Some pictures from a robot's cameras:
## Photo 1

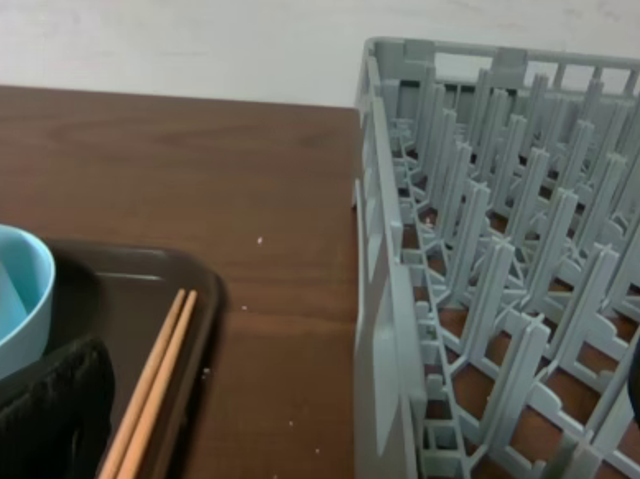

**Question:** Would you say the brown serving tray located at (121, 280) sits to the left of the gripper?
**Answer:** Yes.

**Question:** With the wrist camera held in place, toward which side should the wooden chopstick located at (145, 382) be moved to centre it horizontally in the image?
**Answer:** right

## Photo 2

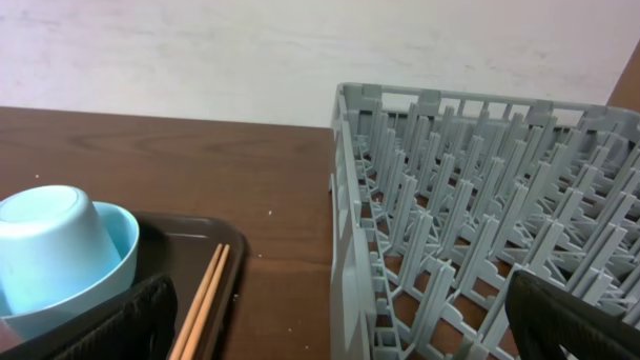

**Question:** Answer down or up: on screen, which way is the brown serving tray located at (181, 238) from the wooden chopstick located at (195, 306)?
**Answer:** up

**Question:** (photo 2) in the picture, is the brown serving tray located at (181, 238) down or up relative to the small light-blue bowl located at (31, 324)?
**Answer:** up

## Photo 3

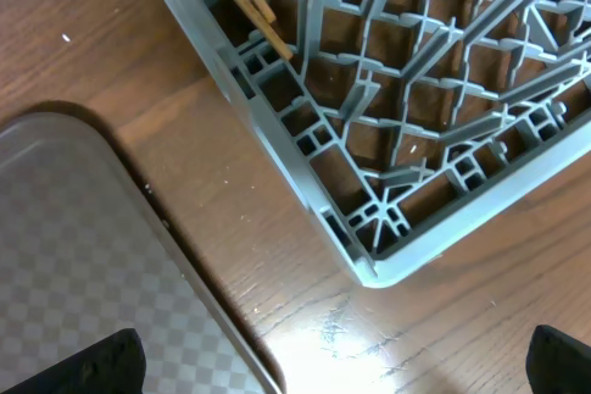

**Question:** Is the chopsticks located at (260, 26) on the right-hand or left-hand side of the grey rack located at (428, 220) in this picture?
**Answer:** left

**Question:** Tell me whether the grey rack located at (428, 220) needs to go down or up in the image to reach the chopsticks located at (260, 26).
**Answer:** up

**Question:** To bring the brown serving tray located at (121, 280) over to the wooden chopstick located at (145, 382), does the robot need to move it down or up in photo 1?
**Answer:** down

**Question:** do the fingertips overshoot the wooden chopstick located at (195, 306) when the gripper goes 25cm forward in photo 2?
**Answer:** Yes.

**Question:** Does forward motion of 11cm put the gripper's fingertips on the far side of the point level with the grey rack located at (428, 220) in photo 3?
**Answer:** No.

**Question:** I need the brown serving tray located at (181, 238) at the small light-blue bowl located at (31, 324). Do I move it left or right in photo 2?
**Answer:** left

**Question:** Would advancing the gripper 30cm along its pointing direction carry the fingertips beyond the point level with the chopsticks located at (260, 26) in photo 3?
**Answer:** Yes.

